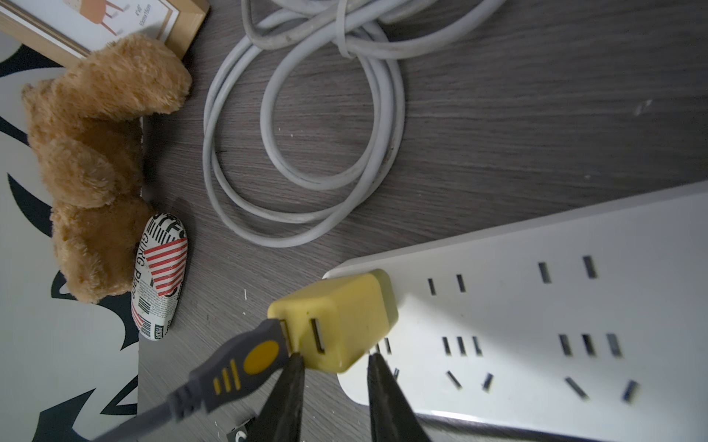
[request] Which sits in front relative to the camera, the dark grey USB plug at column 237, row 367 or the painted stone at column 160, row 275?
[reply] the dark grey USB plug
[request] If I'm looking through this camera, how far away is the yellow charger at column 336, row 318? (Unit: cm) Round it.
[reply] 9 centimetres
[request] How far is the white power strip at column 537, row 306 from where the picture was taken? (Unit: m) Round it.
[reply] 0.09 metres
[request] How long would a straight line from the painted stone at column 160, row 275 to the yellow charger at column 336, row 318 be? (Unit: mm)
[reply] 267 millimetres
